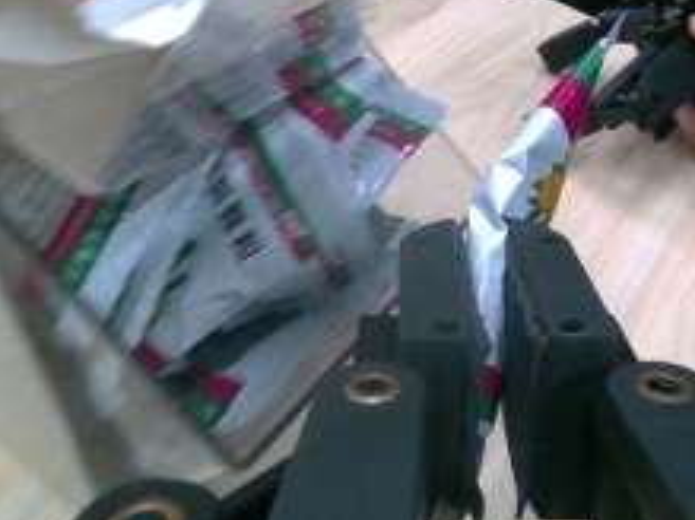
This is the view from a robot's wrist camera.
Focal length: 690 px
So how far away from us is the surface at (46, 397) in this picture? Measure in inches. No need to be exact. 7 in
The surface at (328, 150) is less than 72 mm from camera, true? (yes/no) no
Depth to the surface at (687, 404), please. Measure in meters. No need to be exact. 0.07 m
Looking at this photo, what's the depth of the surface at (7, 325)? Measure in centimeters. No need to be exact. 16 cm
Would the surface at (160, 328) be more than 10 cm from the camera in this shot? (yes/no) yes
